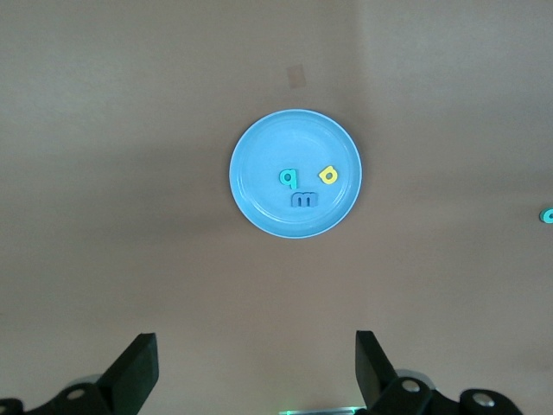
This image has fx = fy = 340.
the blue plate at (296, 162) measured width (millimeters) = 198
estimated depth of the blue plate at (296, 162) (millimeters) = 515
